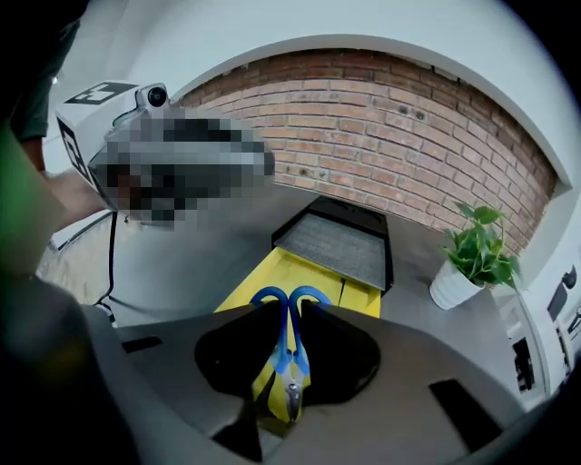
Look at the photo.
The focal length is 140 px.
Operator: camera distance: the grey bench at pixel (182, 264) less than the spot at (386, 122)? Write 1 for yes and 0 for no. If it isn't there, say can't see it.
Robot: 1
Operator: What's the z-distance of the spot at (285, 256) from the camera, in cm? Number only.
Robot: 28.1
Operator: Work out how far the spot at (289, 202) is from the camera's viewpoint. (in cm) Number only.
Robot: 54.5
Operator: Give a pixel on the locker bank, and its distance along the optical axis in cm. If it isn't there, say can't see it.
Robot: can't see it
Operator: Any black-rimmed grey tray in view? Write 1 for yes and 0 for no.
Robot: 1
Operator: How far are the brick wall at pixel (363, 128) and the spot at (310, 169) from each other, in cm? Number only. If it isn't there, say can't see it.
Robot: 29.7
